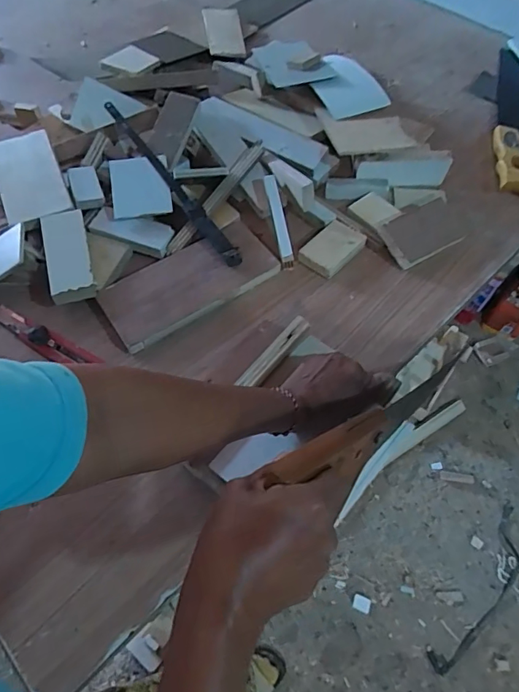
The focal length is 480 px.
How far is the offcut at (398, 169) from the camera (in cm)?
65.8
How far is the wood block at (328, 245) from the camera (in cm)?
61.6
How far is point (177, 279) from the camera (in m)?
0.57
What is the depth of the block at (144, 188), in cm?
65.2
